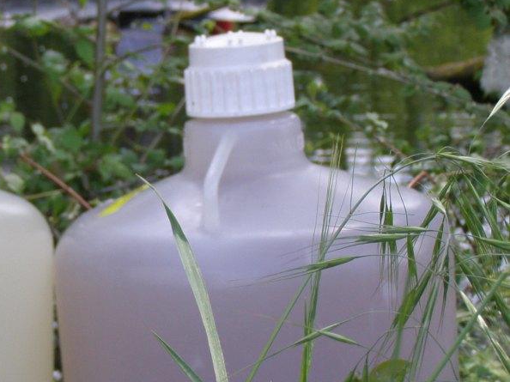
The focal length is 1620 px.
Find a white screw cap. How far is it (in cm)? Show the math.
Position in the image: (238, 75)
Edges: (185, 81), (290, 70)
Apparent span = √((290 − 185)² + (81 − 70)²) = 106 px
True span ≈ 9.9 cm
Depth = focal length × true span / apparent span = 1620 × 9.9 / 106 = 151.3 cm
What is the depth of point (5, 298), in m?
1.558
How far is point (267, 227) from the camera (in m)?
1.455
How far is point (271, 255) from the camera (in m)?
1.434
